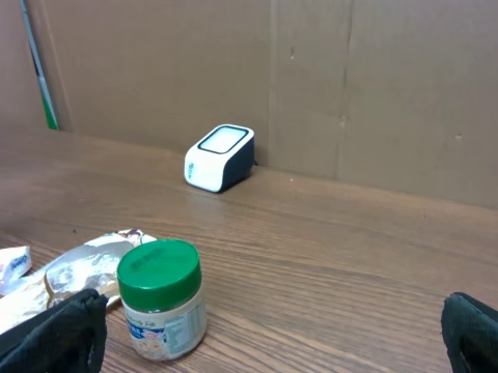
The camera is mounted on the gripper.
In the left-right direction, the green-lidded jar is displaced from the claw by 3.9 in left.
Along the tool axis, the green-lidded jar sits beyond the tool tip by 5.5 in.
